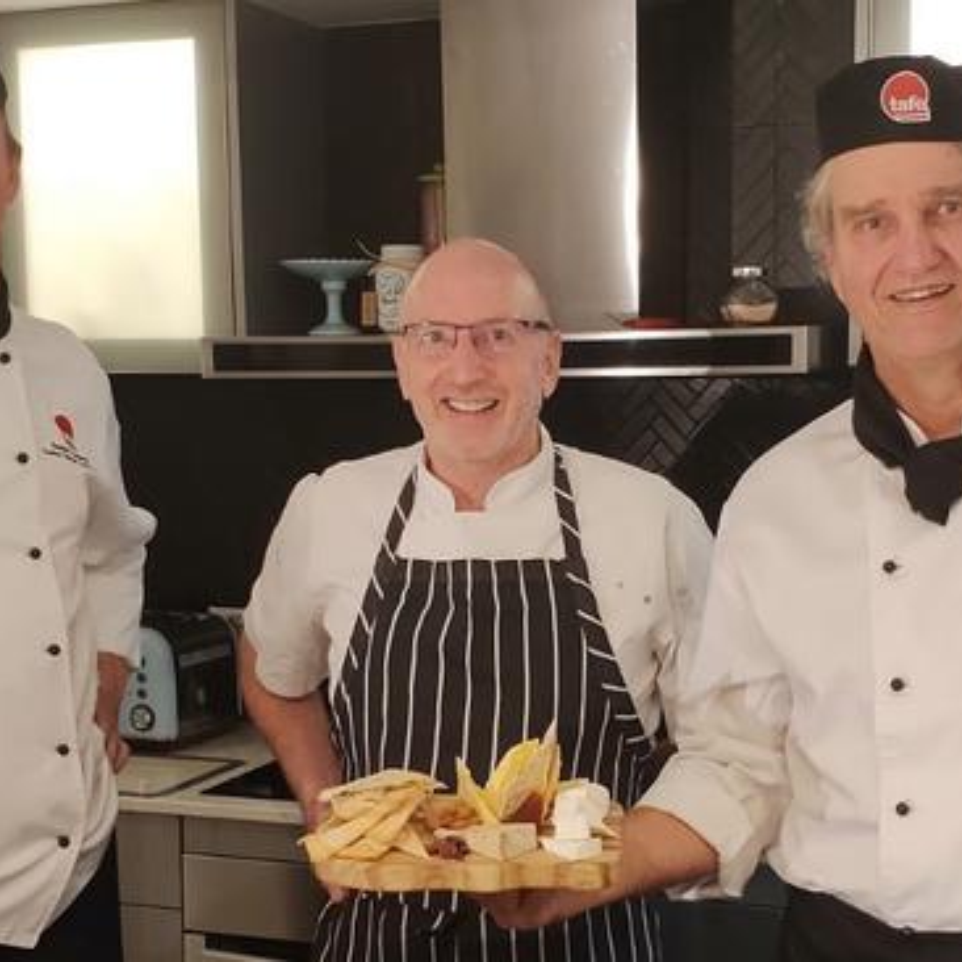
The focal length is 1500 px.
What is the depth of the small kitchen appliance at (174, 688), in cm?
284.4
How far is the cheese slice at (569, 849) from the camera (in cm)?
134.5
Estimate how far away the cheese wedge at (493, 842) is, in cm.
133.7
